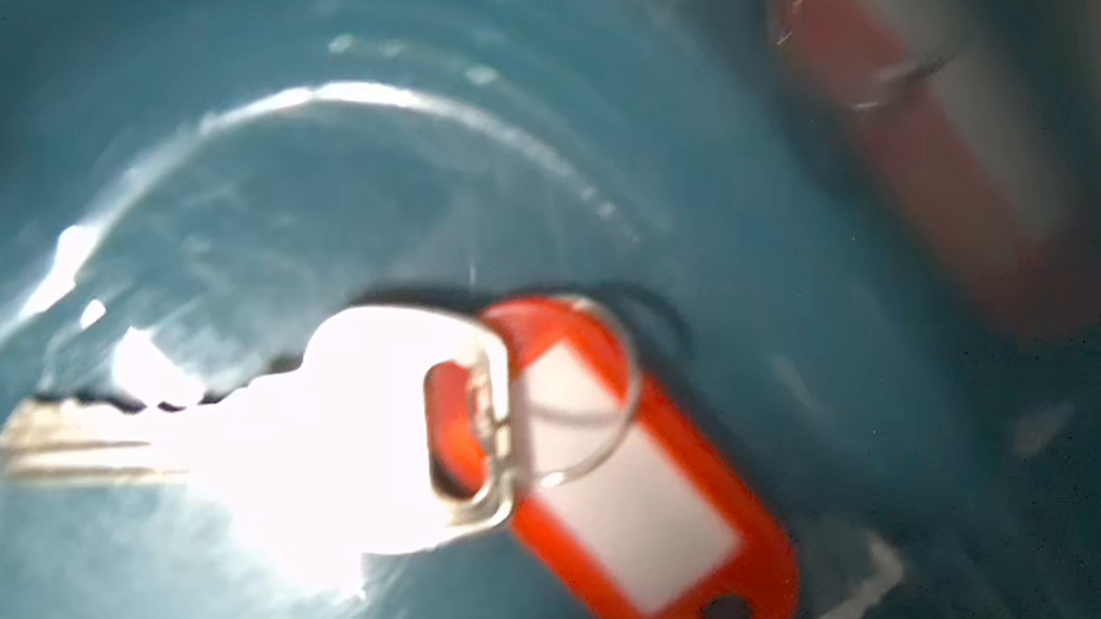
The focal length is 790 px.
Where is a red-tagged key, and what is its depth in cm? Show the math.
Position in the image: (659, 536)
Edge pixels: (538, 558), (690, 423)
Size in pixels = sqrt((690 - 538)**2 + (558 - 423)**2) = 203 px
True size ~ 2.2 cm
Depth = focal length * true size / size in pixels = 790 * 2.2 / 203 = 8.6 cm
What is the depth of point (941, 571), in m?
0.096
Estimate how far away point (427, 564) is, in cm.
8.8
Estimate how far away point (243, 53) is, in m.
0.075
